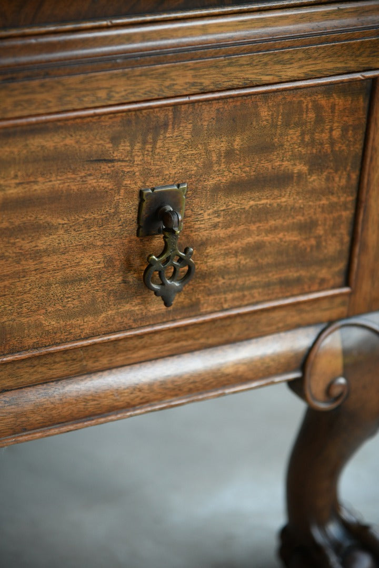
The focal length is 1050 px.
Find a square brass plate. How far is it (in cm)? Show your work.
Pixel: (156, 204)
Edge pixels: (137, 235), (180, 183)
Apparent size = sqrt((180 - 137)^2 + (235 - 183)^2) = 67 px
True size ≈ 4.1 cm
Distance = focal length * true size / apparent size = 1050 * 4.1 / 67 = 64.3 cm
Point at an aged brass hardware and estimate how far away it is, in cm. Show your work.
Pixel: (171, 225)
Edge pixels: (161, 185), (171, 305)
Apparent size = sqrt((171 - 161)^2 + (305 - 185)^2) = 120 px
True size ≈ 7.2 cm
Distance = focal length * true size / apparent size = 1050 * 7.2 / 120 = 63.0 cm
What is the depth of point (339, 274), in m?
0.713
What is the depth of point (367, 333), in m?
0.737
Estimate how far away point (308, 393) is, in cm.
73.0
